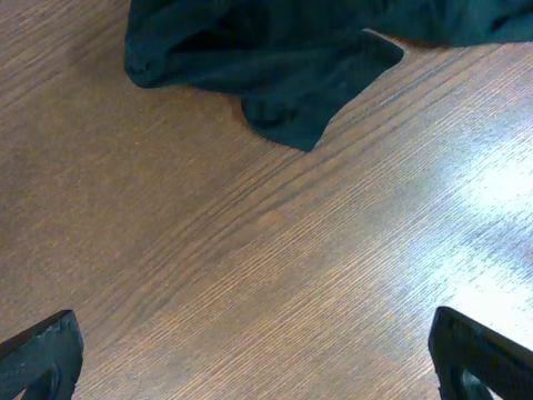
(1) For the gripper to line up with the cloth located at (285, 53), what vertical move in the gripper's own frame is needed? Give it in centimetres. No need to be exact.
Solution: 5 up
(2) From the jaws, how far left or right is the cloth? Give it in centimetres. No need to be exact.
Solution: 2 right
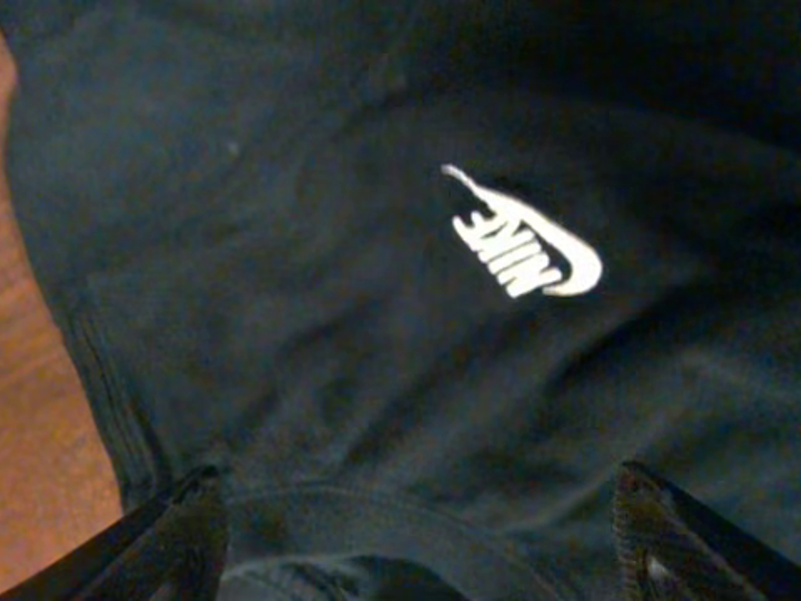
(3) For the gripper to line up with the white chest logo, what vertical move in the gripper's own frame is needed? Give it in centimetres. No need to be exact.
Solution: 2 up
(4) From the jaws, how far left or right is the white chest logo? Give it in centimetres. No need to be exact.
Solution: 2 right
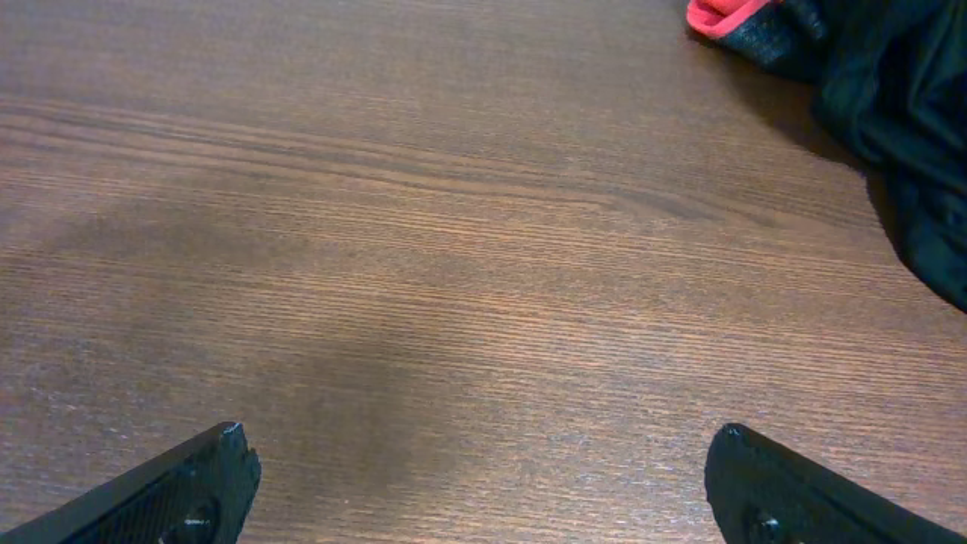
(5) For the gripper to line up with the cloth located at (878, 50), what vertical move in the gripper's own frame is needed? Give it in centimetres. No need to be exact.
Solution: 7 up
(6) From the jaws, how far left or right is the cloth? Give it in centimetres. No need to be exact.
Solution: 23 right
